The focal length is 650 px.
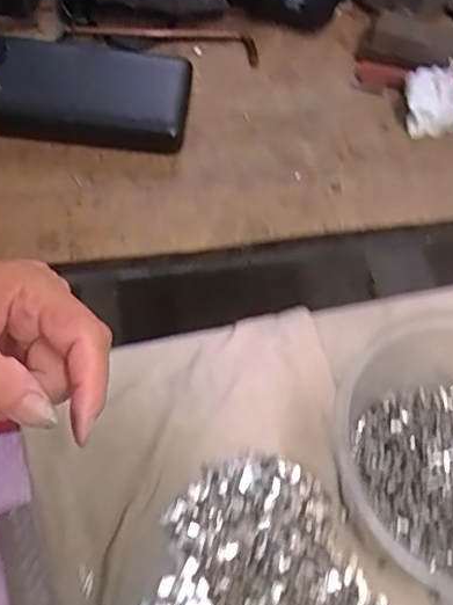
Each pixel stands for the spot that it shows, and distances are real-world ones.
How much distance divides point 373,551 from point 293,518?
48 mm

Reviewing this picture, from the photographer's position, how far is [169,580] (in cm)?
33.7

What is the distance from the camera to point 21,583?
1.072 ft

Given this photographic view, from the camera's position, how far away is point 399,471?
0.361m

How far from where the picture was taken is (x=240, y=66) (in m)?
0.495

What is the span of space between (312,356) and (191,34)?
26.1 centimetres

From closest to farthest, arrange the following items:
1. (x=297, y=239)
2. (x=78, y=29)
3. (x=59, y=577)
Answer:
(x=59, y=577)
(x=297, y=239)
(x=78, y=29)

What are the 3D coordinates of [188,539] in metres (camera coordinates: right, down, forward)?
(-0.020, 0.124, 0.345)

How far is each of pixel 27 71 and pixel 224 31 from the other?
15.4 cm

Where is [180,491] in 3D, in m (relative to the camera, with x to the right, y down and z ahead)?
(-0.025, 0.103, 0.358)

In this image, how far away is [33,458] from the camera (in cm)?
36.2

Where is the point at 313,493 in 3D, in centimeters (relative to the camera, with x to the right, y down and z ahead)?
(4.8, 10.5, 36.3)

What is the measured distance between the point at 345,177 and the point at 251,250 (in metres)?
0.086

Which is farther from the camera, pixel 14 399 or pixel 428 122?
pixel 428 122

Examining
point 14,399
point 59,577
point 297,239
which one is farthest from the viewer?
point 297,239

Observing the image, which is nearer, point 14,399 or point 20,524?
point 14,399

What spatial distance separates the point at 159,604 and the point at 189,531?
1.49 inches

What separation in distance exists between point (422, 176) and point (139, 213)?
0.646ft

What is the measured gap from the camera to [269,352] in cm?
41.6

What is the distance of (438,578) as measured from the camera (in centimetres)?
35.0

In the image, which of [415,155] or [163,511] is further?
[415,155]

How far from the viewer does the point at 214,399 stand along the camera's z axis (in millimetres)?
389

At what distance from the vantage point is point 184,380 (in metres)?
0.390
